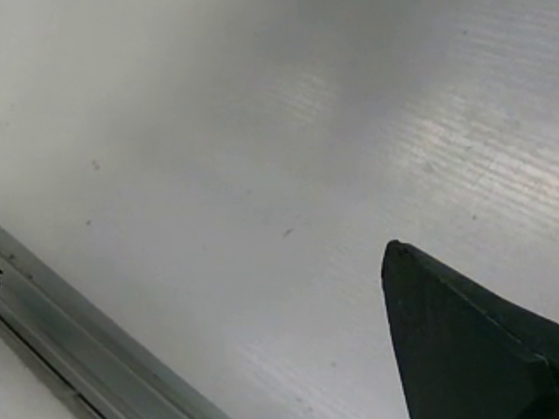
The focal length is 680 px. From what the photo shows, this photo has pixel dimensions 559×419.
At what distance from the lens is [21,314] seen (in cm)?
49.2

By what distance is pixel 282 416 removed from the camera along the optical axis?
0.365 meters

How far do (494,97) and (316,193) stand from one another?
3.99 inches

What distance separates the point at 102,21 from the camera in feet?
1.555

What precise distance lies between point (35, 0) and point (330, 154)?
1.002 ft

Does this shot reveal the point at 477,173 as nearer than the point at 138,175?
Yes

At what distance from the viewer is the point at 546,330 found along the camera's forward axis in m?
0.098

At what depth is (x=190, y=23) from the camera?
1.403 feet

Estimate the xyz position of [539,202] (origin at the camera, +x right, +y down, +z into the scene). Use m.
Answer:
(0.113, -0.003, 0.307)

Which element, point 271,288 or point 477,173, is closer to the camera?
point 477,173

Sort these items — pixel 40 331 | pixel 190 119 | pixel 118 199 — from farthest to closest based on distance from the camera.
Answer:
1. pixel 40 331
2. pixel 118 199
3. pixel 190 119

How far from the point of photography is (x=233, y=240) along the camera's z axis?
1.290 feet

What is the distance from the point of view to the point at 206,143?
0.411 metres

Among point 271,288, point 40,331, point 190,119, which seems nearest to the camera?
point 271,288

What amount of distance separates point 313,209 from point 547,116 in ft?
0.405

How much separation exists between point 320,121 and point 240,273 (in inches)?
3.80

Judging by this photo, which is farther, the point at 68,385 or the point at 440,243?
the point at 68,385

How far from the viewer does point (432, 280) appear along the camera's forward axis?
0.394 feet

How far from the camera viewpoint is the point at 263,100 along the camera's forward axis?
391mm

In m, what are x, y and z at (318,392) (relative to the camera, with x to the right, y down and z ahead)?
(0.019, 0.093, 0.355)

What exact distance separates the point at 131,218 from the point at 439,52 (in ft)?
0.716

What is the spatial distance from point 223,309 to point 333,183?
9.9cm

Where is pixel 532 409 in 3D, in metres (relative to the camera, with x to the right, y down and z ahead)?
(0.029, 0.023, 0.083)
